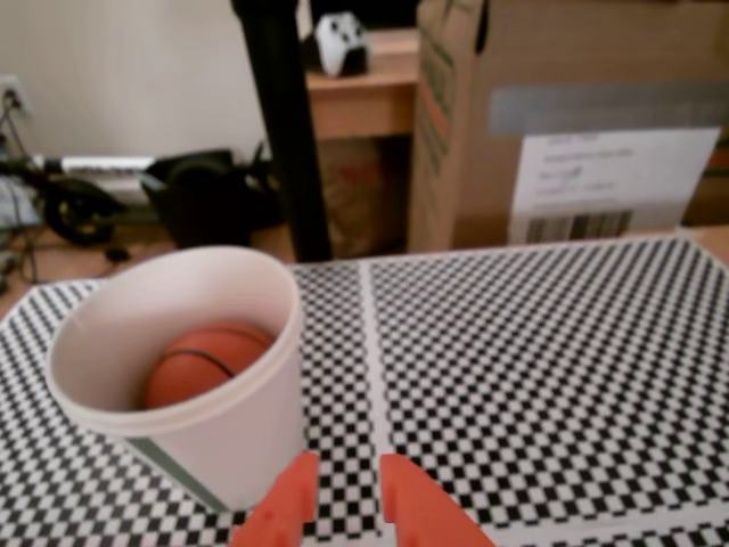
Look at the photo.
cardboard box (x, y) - [570, 120]
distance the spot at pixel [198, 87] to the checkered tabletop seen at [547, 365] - 136.3 centimeters
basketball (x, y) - [206, 360]
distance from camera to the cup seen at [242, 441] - 14.2 centimeters
